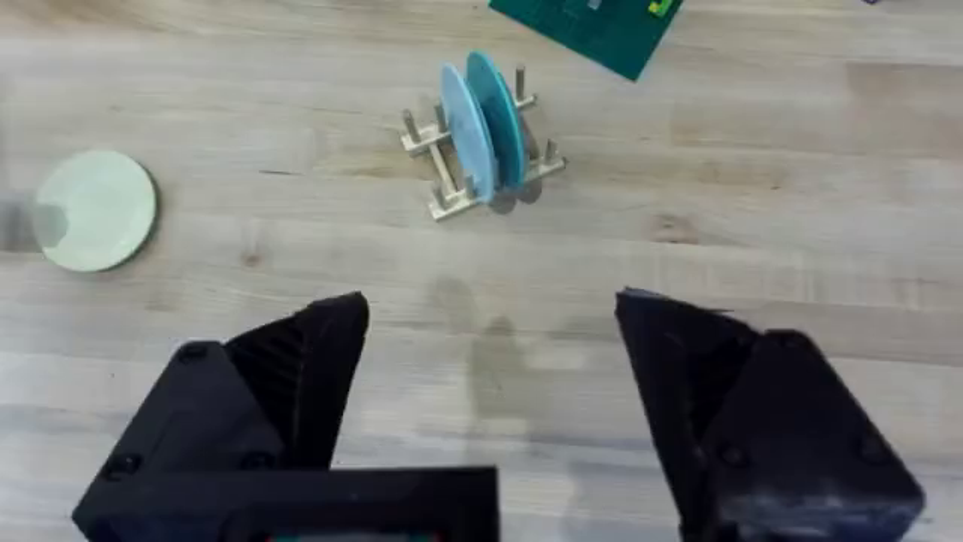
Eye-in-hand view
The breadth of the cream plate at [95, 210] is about 13 cm.
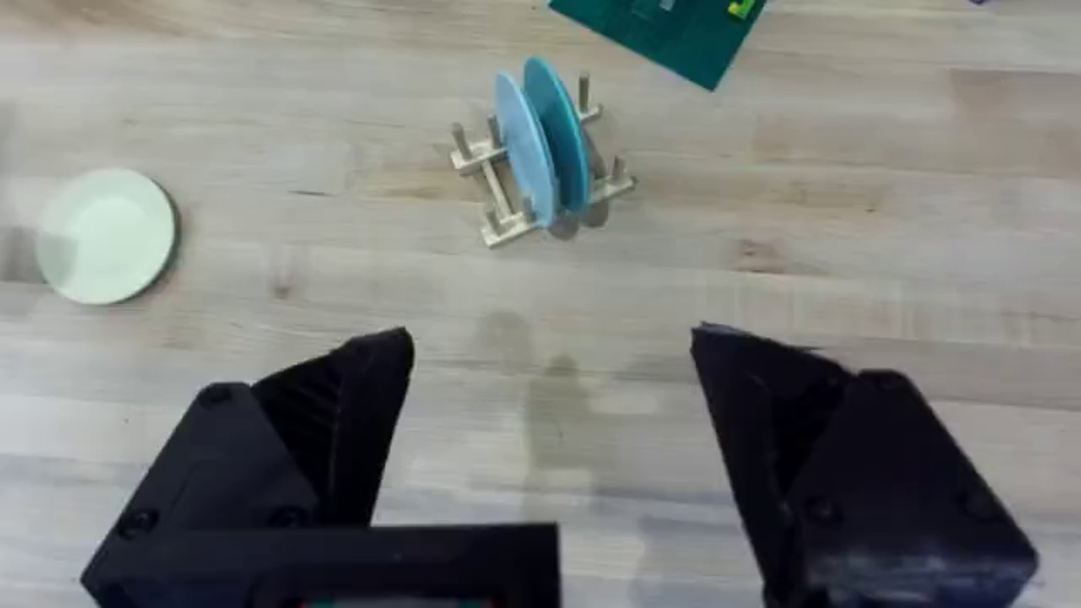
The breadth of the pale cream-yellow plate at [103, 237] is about 13 cm.
